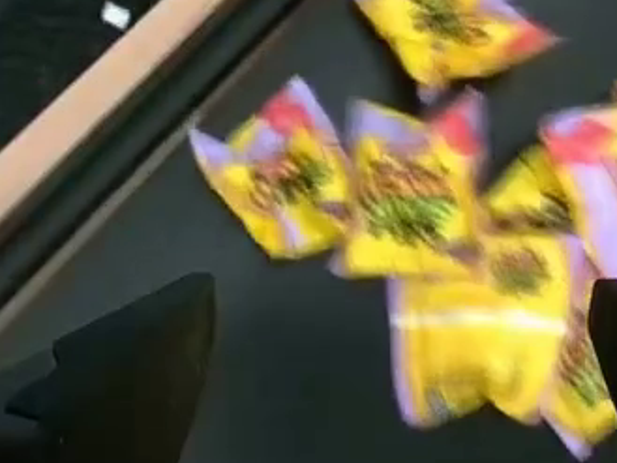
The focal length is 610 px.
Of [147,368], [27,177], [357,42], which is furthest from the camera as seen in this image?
[357,42]

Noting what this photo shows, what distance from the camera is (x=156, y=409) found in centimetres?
8.4

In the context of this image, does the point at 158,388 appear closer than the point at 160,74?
Yes

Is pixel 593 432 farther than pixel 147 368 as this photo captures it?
Yes

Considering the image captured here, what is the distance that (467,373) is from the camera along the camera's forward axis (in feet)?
0.803

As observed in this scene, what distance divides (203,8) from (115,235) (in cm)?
10.3

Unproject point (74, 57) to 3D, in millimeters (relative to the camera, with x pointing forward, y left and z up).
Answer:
(534, 202, 152)

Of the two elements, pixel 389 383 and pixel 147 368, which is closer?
pixel 147 368

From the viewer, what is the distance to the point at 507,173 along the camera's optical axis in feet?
0.888

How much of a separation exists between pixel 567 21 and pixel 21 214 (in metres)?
0.262

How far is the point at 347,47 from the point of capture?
277mm

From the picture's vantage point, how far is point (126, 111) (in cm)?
24.8

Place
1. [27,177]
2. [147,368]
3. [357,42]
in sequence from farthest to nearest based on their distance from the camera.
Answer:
[357,42]
[27,177]
[147,368]

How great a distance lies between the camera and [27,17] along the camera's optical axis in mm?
536

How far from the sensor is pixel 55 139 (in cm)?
24.8

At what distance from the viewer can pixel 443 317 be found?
249 mm

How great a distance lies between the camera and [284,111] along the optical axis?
255 millimetres

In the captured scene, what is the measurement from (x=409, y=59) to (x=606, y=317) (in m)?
0.180

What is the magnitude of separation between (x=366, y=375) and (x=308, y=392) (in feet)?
0.083

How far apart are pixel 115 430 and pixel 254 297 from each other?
185 millimetres

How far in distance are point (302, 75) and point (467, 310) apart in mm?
126

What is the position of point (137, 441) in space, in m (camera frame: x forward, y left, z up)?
(0.079, 0.021, -0.026)

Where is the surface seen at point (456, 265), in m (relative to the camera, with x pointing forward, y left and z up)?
(0.246, -0.061, -0.014)
